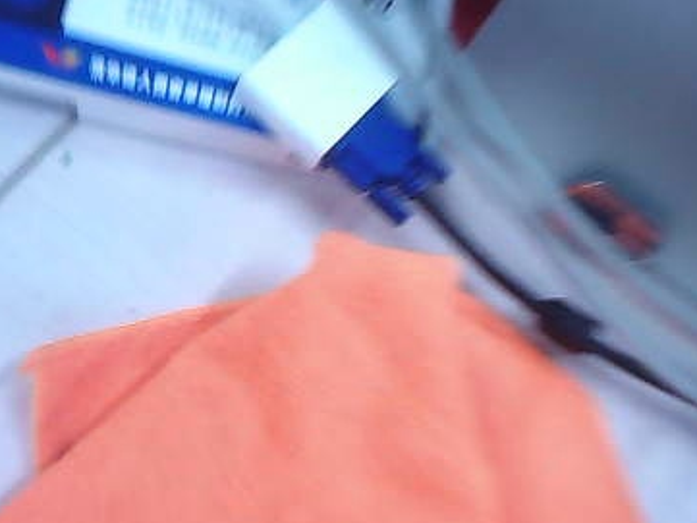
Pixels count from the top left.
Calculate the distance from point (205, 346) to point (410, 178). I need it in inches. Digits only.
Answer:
3.7
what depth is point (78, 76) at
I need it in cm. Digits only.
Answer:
29.7
